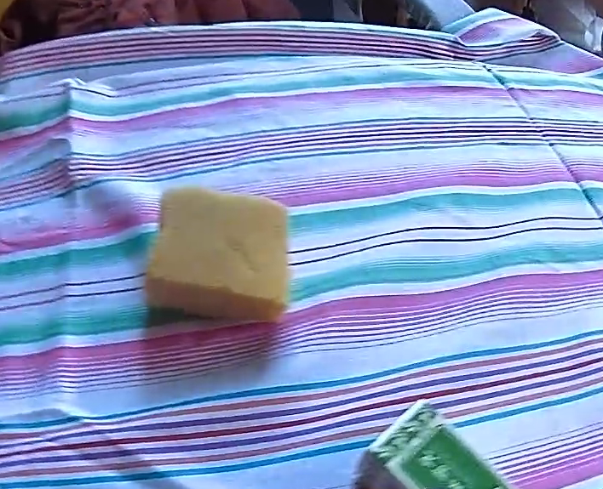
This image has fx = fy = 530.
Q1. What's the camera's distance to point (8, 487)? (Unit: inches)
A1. 7.0in or so.

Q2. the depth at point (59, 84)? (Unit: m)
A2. 0.349m, roughly.

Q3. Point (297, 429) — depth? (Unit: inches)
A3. Somewhere near 8.1in.

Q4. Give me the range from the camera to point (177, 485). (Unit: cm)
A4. I'd estimate 18.6cm.

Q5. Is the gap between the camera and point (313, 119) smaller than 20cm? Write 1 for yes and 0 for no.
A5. 0

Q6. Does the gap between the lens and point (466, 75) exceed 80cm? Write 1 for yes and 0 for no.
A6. 0

